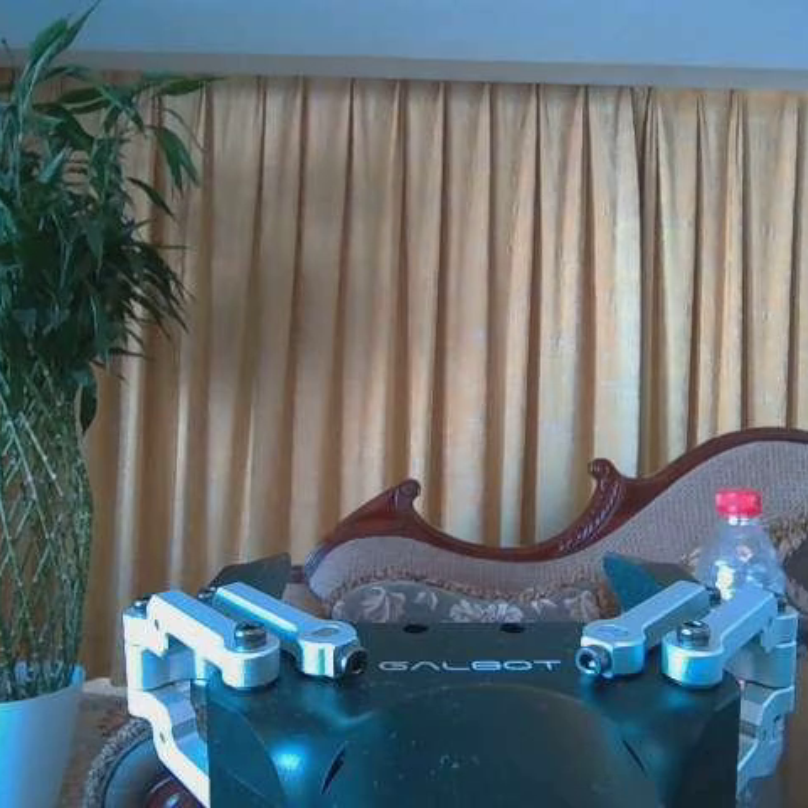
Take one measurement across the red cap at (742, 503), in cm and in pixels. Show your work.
Physical size ≈ 3.2 cm
Opposite edges: (716, 503), (761, 503)
Size in pixels = 761 − 716 = 45 px
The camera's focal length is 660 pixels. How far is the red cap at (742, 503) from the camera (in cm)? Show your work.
Depth = focal length × physical size ÷ size in pixels = 660 × 3.2 ÷ 45 = 46.9 cm
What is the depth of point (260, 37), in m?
2.103
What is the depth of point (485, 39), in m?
2.071
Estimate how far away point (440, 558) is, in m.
1.845
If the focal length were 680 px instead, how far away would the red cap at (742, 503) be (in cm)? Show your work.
Depth = focal length × physical size ÷ size in pixels = 680 × 3.2 ÷ 45 = 48.4 cm
